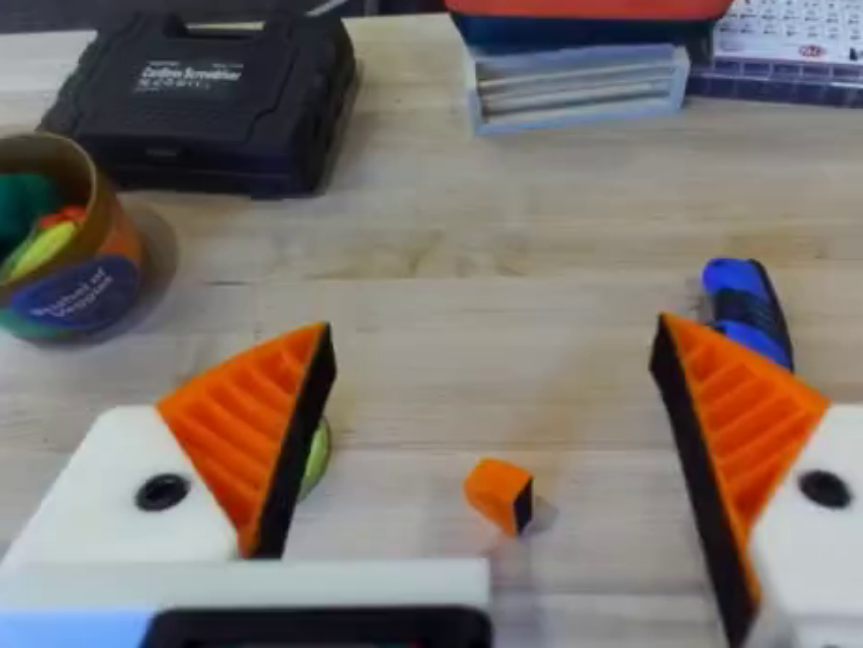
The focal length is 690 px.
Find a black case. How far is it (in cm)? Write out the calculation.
Pixel: (210, 90)
Endpoints: (53, 103), (349, 107)
Apparent size = √((349 - 53)² + (107 - 103)²) = 296 px
True size ≈ 24.1 cm
Distance from the camera = focal length × true size / apparent size = 690 × 24.1 / 296 = 56.2 cm
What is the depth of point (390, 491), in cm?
44.9
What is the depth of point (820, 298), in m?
0.498
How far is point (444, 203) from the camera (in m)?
0.566
